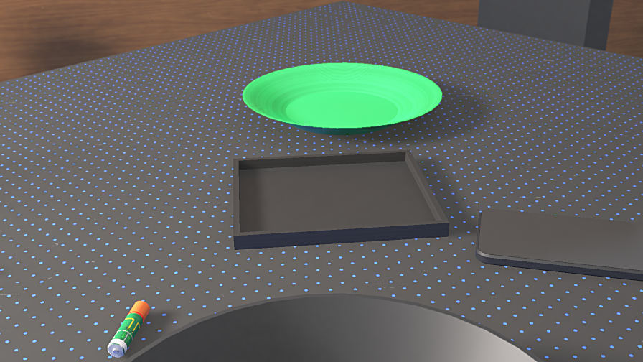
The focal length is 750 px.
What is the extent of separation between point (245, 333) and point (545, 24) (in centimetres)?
183.6

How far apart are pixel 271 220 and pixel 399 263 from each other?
112mm

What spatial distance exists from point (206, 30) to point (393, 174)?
2.192 meters

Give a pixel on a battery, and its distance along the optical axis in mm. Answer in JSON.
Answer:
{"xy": [128, 329], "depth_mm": 452}

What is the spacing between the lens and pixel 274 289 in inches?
19.97

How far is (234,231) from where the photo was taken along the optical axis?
1.820 feet

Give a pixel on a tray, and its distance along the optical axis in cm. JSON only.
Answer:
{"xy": [332, 200], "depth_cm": 61.9}

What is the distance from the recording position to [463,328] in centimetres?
39.7

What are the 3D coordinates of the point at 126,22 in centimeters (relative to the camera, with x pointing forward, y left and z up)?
(264.8, 68.8, 55.9)

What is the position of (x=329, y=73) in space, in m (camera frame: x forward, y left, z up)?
(0.886, -0.010, 0.127)

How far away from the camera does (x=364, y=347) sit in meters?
0.416

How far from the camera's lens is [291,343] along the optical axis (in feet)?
1.362

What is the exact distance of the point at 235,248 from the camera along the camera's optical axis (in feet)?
1.817

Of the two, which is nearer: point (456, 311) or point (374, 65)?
point (456, 311)

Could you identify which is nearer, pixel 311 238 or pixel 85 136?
pixel 311 238

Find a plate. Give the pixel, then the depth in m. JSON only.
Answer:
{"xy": [342, 97], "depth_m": 0.848}

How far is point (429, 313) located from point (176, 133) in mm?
430

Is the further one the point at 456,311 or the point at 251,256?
the point at 251,256

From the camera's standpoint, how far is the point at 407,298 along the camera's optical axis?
496mm

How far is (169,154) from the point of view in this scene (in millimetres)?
715
